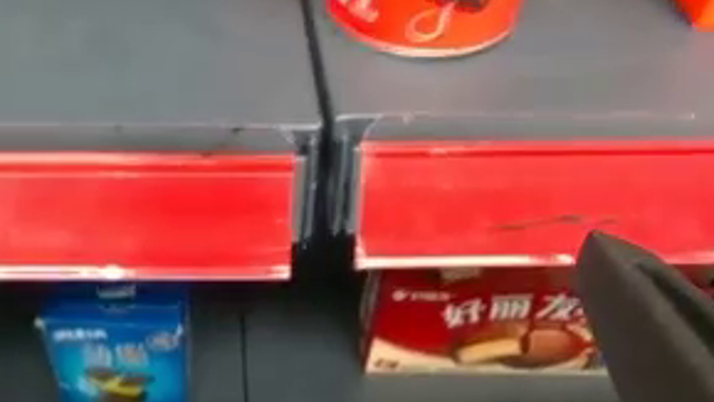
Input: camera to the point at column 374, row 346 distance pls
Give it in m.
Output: The depth is 0.649 m.
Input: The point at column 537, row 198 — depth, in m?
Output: Roughly 0.262 m.
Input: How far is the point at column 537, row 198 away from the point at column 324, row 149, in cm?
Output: Close to 6.7 cm.
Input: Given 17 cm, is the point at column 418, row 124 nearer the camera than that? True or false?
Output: false
